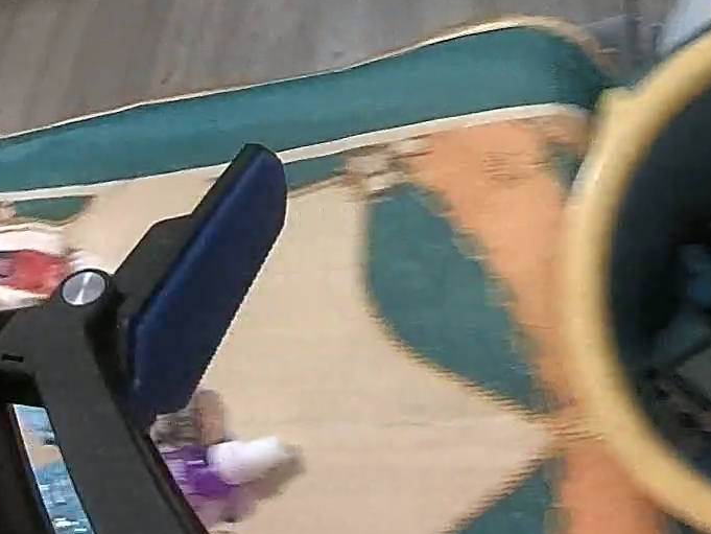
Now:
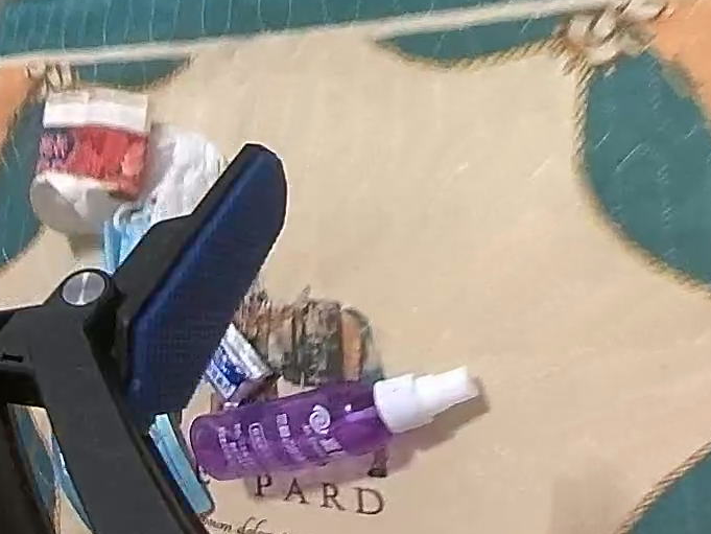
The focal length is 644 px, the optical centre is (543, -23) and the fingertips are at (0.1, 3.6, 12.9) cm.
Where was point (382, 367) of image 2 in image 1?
[232, 435]
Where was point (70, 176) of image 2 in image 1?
[10, 289]
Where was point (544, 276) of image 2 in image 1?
[339, 366]
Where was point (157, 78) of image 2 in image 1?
[70, 213]
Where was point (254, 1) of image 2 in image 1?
[136, 149]
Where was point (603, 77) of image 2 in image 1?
[378, 205]
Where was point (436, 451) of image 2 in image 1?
[271, 503]
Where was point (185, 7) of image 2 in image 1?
[88, 155]
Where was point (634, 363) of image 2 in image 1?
[408, 439]
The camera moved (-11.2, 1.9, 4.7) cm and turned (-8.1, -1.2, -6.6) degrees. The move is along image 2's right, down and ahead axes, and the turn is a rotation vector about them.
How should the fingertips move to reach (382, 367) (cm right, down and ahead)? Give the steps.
Same point in image 1: (232, 435)
Lens distortion: too large to triangulate
Depth by eye: about 22.4 cm
Right of the camera: about -6.6 cm
Down from the camera: about 16.1 cm
From the fingertips = (right, down, depth) - fingertips = (-6.6, 16.1, 22.4) - (0.1, 3.6, 12.9) = (-6.7, 12.5, 9.5) cm
Would the fingertips close on that exact spot? no
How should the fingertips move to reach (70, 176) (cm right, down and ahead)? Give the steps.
Same point in image 1: (10, 289)
Lens distortion: too large to triangulate
Depth by eye: about 23.9 cm
Right of the camera: about -22.9 cm
Down from the camera: about 9.6 cm
From the fingertips = (right, down, depth) - fingertips = (-22.9, 9.6, 23.9) - (0.1, 3.6, 12.9) = (-23.0, 6.0, 11.0) cm
Would the fingertips close on that exact spot? no
